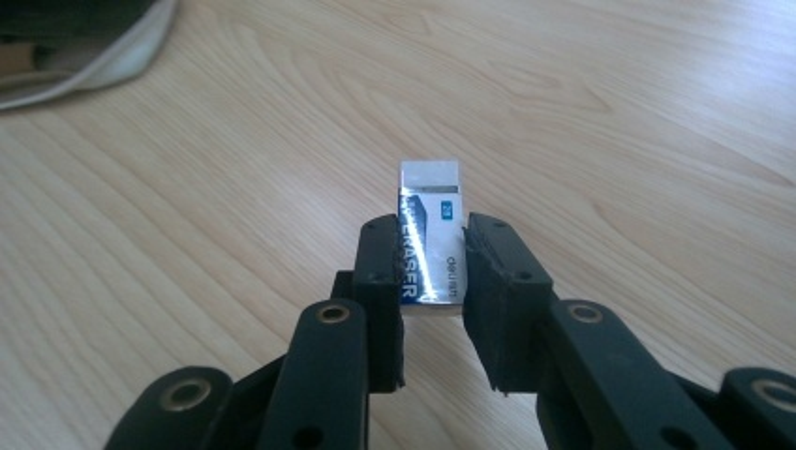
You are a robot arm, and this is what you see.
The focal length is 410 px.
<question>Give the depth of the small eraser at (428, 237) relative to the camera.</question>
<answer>0.093 m.</answer>
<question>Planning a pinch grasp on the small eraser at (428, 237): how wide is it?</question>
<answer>0.014 m.</answer>
